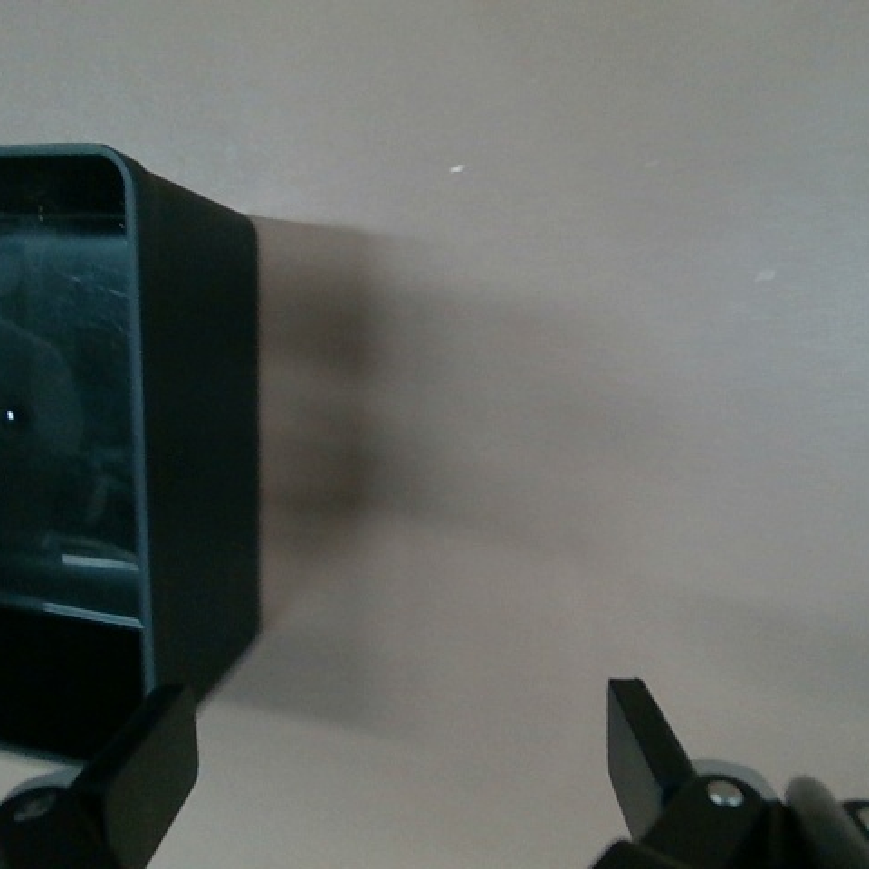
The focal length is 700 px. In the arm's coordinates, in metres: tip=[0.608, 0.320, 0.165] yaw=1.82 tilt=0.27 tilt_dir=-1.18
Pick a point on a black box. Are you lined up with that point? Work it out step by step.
Black box: pixel (64, 299)
Where the gripper would land: (517, 511)
Error right in the image: about -0.240 m
Error up in the image: about 0.101 m
Image right, in the arm's axes = (cos(yaw), sin(yaw)) = (cos(1.82), sin(1.82)) = (-0.247, 0.969)
Image up, in the arm's axes = (-sin(yaw), cos(yaw)) = (-0.969, -0.247)
Move = error right * image right + error up * image up = -0.240 * (-0.247, 0.969) + 0.101 * (-0.969, -0.247) = (-0.039, -0.258) m
Target = tip + move = (0.608, 0.320) + (-0.039, -0.258) = (0.569, 0.062) m
Distance to move = sqrt((-0.039)^2 + (-0.258)^2) = 0.261 m
Lined up (within 0.02 m)? 0.261 >= 0.02, so no
